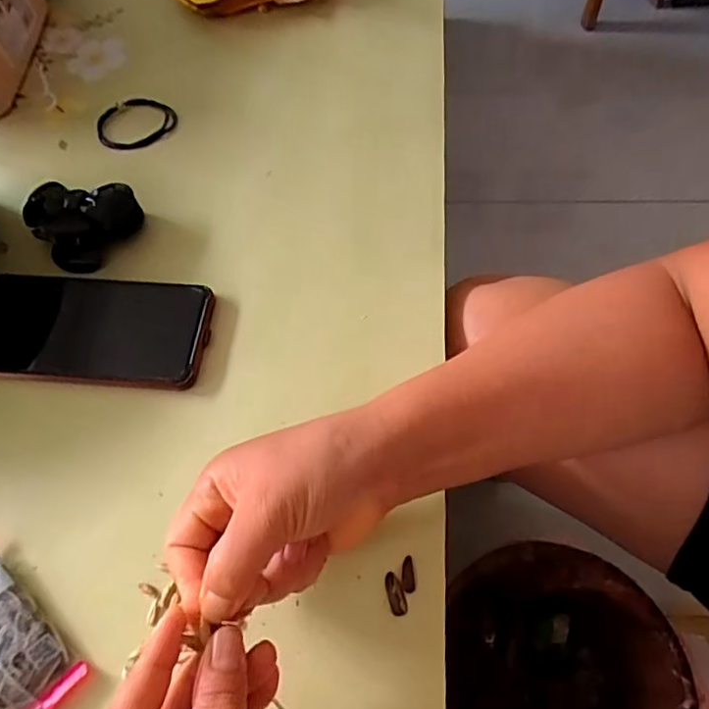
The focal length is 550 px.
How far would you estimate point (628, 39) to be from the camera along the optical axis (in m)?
1.263

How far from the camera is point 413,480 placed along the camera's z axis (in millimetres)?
276

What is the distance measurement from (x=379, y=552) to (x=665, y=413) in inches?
7.07

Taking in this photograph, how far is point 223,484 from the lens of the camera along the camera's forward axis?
0.271m

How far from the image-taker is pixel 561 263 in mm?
1129

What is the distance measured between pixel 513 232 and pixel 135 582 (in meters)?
0.945

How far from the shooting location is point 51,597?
325 millimetres

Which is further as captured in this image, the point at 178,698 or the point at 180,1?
the point at 180,1

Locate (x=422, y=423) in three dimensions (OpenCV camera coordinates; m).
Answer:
(0.033, 0.033, 0.272)

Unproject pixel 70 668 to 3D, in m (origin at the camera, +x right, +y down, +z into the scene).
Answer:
(-0.148, 0.164, 0.305)

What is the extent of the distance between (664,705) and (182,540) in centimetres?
46.4

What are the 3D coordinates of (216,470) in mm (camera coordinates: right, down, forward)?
(-67, 56, 278)

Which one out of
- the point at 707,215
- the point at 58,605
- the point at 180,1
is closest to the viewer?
the point at 58,605

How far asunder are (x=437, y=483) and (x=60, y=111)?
1.515ft

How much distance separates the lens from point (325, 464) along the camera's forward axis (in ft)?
0.836

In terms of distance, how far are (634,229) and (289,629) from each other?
105.9 cm

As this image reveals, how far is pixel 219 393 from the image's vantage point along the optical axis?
1.201 feet

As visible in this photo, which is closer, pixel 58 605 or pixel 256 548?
pixel 256 548

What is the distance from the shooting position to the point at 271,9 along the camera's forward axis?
1.714ft

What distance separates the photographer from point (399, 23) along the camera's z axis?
1.702 feet

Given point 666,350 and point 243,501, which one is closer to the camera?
point 243,501

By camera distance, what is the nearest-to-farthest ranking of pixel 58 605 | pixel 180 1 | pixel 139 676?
pixel 139 676 → pixel 58 605 → pixel 180 1

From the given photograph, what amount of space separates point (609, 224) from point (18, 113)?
98.4cm
